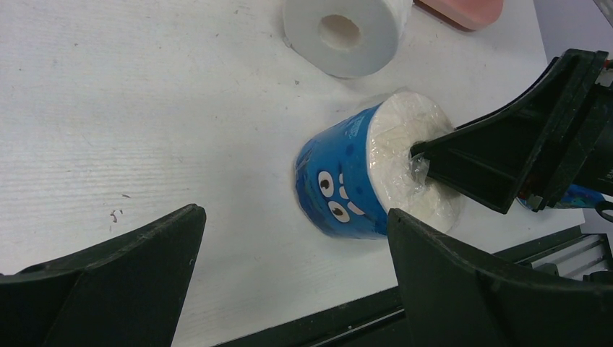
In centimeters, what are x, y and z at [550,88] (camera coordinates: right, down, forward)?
(14.1, -5.1, 17.7)

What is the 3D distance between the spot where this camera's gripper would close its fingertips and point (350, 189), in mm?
83

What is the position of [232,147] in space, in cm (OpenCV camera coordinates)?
(-6.3, -2.6, 27.2)

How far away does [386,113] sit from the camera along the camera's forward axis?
8.61 inches

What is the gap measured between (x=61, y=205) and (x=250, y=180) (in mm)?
135

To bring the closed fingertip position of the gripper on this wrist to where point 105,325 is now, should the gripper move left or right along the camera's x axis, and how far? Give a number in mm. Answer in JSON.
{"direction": "left", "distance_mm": 45}

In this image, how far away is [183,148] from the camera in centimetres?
25.3

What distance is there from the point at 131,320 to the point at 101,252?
2.1 cm

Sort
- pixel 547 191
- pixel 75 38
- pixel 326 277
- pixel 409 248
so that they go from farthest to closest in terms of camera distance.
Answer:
pixel 326 277
pixel 75 38
pixel 547 191
pixel 409 248

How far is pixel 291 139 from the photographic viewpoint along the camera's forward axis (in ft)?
0.99

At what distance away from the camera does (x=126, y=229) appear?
0.736 ft

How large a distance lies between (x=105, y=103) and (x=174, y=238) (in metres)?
0.17

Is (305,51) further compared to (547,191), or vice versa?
(305,51)

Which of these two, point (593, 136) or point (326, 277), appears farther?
point (326, 277)

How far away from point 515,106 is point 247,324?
0.25 metres

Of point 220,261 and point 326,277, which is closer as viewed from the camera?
point 220,261

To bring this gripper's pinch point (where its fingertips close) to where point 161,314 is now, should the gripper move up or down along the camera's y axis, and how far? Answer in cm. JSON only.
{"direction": "down", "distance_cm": 3.1}

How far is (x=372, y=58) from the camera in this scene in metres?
0.29

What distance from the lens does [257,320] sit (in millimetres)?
259

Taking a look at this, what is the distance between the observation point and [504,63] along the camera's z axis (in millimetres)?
520

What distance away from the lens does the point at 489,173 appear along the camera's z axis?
0.21m

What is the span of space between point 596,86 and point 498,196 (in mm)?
79

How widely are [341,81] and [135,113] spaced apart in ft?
0.68

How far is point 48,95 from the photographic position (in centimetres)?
21.4

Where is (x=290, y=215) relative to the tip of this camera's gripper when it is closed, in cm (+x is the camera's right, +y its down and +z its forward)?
(-0.8, 1.8, 13.9)

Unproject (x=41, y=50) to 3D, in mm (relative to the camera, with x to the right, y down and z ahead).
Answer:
(-184, -89, 217)

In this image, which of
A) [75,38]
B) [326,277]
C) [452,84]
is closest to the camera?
[75,38]
